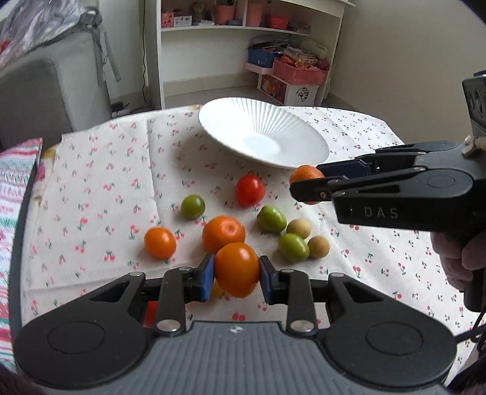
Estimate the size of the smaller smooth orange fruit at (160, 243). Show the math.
Real span ≈ 3.2 cm
Endpoints: (160, 227), (160, 259)
Span in pixels = 259 - 227 = 32 px
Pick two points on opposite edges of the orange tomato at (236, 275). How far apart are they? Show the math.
Real span ≈ 3.6 cm
Endpoints: (236, 242), (236, 297)
Span in pixels = 297 - 242 = 55 px
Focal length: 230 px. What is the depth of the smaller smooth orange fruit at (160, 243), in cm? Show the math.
Depth = focal length × real span / span in pixels = 230 × 3.2 / 32 = 23.0 cm
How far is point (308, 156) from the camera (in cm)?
33.9
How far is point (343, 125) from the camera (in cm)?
45.0
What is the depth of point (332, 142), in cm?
39.9
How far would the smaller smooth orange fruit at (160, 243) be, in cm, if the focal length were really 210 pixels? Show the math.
Depth = focal length × real span / span in pixels = 210 × 3.2 / 32 = 21.0 cm
